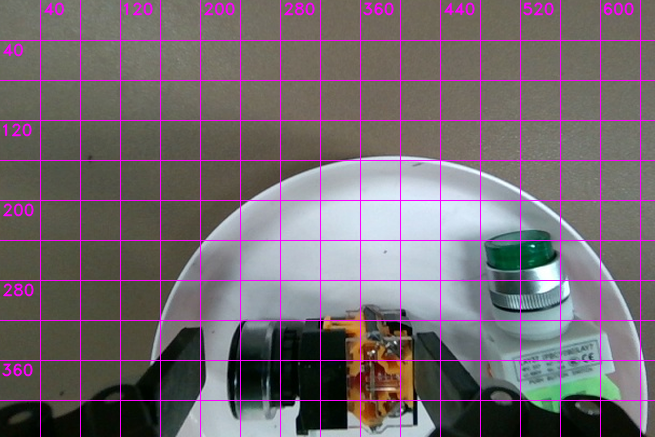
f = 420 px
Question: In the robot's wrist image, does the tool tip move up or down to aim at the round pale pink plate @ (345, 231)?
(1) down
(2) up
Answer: 2

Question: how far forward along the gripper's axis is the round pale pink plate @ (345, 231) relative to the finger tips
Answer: 0.4 inches

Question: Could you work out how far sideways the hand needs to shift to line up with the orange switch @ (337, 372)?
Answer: right: 0.4 inches

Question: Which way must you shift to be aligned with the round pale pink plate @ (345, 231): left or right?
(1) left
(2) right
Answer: 2

